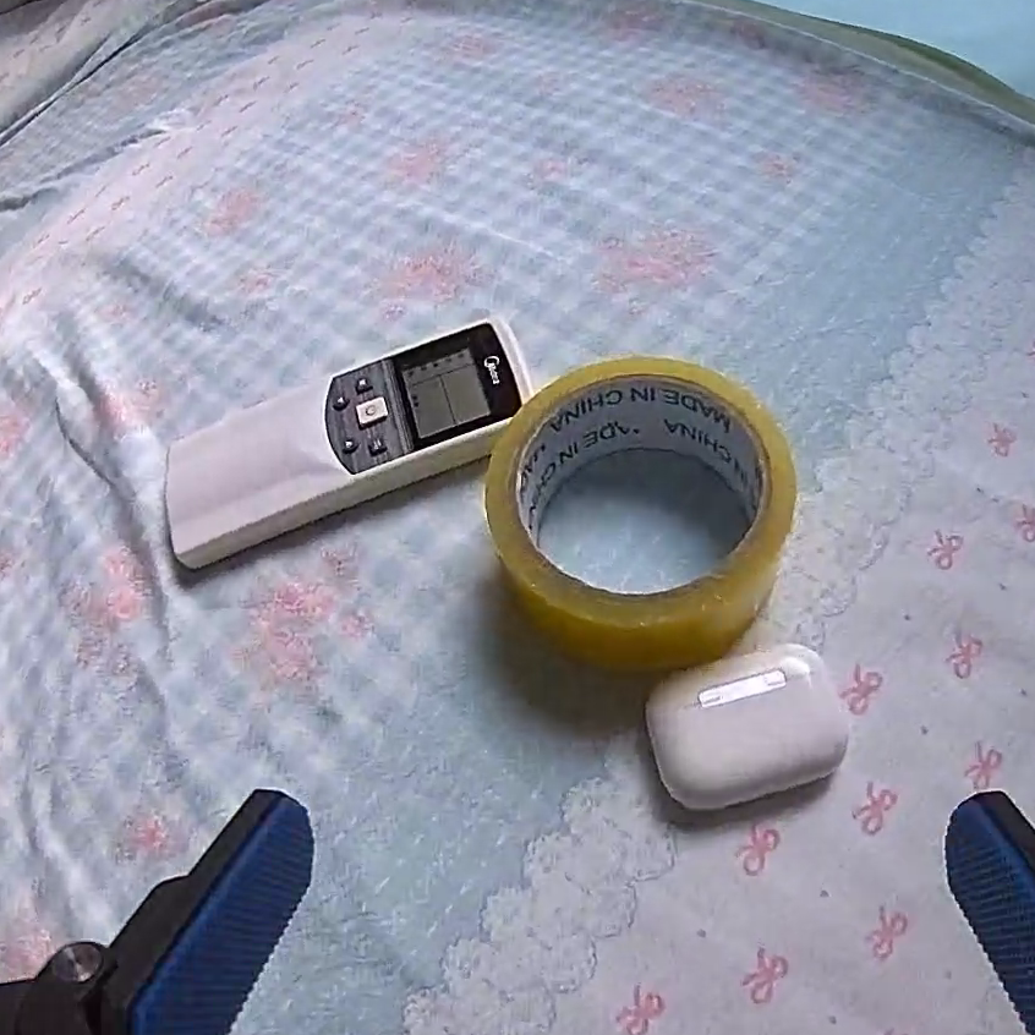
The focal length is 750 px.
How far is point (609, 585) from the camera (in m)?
0.254
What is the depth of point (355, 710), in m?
0.239
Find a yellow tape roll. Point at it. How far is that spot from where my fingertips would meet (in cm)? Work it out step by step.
Where the fingertips would meet: at (632, 794), depth ~ 12.9 cm
Yellow tape roll: at (634, 403), depth ~ 25.3 cm
Forward = object depth - fingertip depth = 25.3 - 12.9 = 12.4 cm
Right of the fingertips ~ 0.2 cm
Down from the fingertips ~ -10.0 cm
Straight-line distance = sqrt(forward**2 + right**2 + down**2) = sqrt(12.4**2 + 0.2**2 + (-10.0)**2) = 15.9 cm
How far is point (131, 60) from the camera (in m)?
0.528
